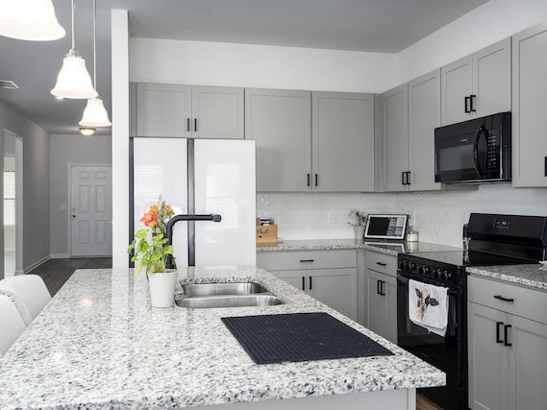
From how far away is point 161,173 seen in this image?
362 cm

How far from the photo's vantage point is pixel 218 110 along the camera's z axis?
166 inches

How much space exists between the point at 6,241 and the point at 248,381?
12.9 m

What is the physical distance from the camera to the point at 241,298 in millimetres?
2165

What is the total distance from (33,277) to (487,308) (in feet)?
7.25

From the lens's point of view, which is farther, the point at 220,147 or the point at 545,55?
the point at 220,147

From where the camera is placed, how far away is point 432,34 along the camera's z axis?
428 centimetres

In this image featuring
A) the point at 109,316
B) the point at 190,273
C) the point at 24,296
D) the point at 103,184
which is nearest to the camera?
the point at 109,316

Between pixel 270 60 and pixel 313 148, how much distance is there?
2.98 feet

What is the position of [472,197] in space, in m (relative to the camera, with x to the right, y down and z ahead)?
(1.45, -0.06, 3.76)

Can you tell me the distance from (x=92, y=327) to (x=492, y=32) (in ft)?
10.9

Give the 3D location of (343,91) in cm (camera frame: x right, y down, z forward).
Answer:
(64, -104, 472)

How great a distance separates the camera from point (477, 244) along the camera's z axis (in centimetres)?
355

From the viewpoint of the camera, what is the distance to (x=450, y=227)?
403 centimetres

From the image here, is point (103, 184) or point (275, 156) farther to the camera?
point (103, 184)

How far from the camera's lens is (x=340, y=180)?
4484mm

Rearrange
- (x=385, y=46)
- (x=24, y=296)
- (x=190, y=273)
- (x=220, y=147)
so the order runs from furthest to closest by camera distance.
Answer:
(x=385, y=46) → (x=220, y=147) → (x=190, y=273) → (x=24, y=296)

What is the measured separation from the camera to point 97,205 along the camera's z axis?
1017cm

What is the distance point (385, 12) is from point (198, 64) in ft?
5.28

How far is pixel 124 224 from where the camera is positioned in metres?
3.70

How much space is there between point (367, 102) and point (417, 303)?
206cm

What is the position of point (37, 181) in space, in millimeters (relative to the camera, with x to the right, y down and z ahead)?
(-4156, -407, 9028)

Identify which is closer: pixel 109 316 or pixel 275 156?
pixel 109 316
